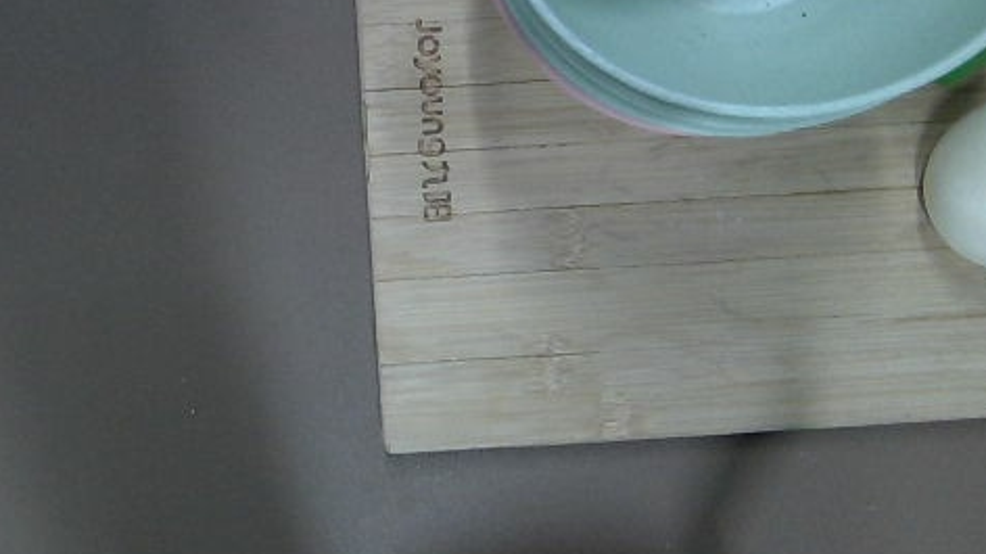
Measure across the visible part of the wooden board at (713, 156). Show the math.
Real size ≈ 19.9 cm
Opposite edges: (368, 175), (931, 145)
Size in pixels = √((931 − 368)² + (175 − 145)²) = 564 px
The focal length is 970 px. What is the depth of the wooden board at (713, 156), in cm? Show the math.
Depth = focal length × real size ÷ size in pixels = 970 × 19.9 ÷ 564 = 34.2 cm
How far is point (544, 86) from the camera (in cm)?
33.9
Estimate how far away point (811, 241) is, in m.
0.344
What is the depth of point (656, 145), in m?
0.341
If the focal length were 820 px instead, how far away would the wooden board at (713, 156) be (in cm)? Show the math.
Depth = focal length × real size ÷ size in pixels = 820 × 19.9 ÷ 564 = 28.9 cm
